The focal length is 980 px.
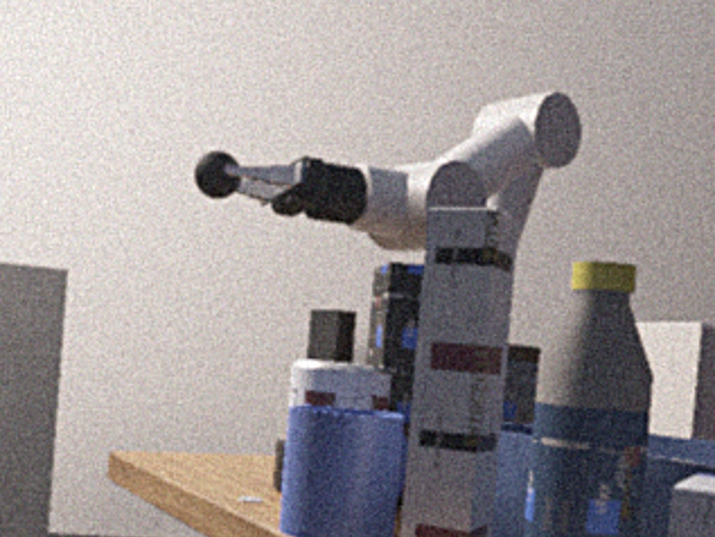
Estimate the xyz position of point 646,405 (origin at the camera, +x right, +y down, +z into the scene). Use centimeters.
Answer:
(13.6, 6.4, 46.5)

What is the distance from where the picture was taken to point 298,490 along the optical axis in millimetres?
604

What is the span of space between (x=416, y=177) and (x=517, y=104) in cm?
25.1

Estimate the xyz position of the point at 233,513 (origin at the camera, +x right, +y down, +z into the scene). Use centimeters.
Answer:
(-8.8, 17.4, 68.2)

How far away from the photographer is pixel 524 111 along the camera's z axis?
1098 millimetres

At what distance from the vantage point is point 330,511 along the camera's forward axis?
593 mm

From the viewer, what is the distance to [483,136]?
1.043 metres

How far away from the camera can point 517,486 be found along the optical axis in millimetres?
579

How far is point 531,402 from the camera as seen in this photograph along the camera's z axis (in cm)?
84.2

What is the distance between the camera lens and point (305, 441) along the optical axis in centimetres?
60.5

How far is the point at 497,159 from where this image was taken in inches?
40.09

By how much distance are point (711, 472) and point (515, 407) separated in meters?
0.356

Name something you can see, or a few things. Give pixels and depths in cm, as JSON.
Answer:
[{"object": "mug", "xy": [341, 474], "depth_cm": 59.5}, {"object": "bottle", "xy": [589, 459], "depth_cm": 45.4}]
